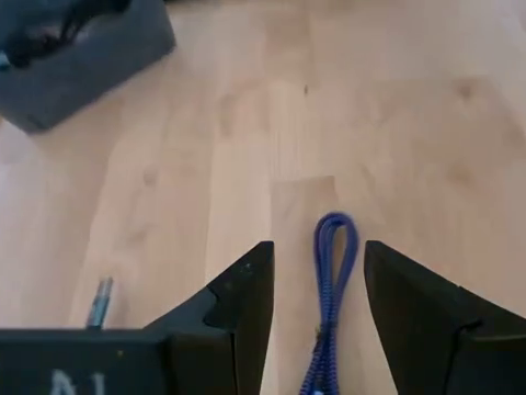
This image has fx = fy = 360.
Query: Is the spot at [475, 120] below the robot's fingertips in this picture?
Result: No.
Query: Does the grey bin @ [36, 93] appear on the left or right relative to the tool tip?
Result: Left.
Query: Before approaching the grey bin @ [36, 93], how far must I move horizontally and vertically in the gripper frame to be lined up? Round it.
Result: Left 0.23 m, up 0.04 m.
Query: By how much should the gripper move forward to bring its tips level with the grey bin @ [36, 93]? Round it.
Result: 0.22 m.
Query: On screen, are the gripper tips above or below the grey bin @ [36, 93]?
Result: Below.
